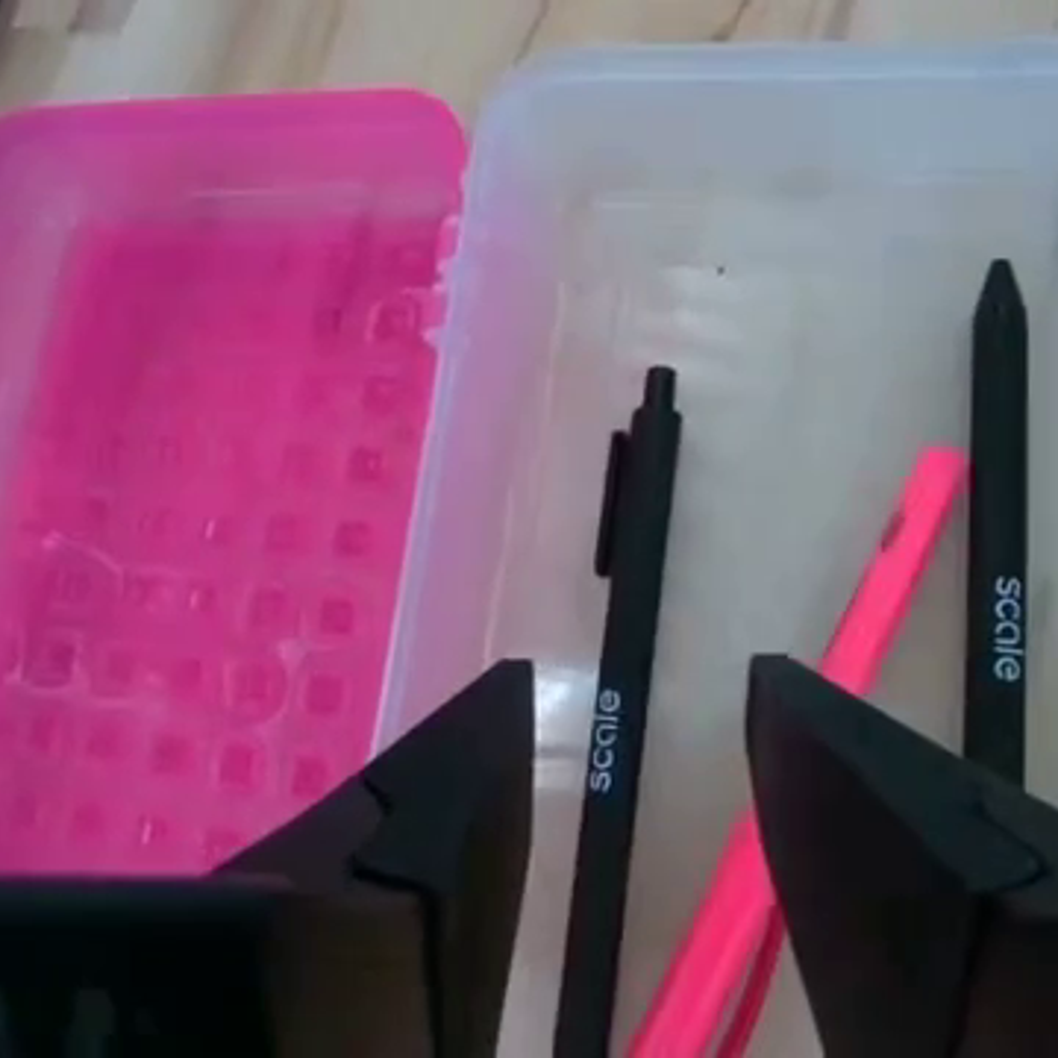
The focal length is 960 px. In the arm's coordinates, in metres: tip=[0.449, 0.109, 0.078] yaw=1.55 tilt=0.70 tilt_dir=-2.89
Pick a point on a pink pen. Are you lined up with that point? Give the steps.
Pink pen: at (889, 595)
Going straight down, the gripper lands at: (703, 762)
Offset right in the picture ≈ 0.035 m
Offset up in the picture ≈ 0.028 m
Picture right, in the arm's axes = (cos(yaw), sin(yaw)) = (cos(1.55), sin(1.55)) = (0.021, 1.000)
Picture up, in the arm's axes = (-sin(yaw), cos(yaw)) = (-1.000, 0.021)
Move = offset right * picture right + offset up * picture up = 0.035 * (0.021, 1.000) + 0.028 * (-1.000, 0.021) = (-0.027, 0.036) m
New position = tip + move = (0.449, 0.109) + (-0.027, 0.036) = (0.422, 0.145) m
Distance to move = sqrt((-0.027)^2 + 0.036^2) = 0.045 m
Lined up (within 0.02 m)? 0.045 >= 0.02, so no
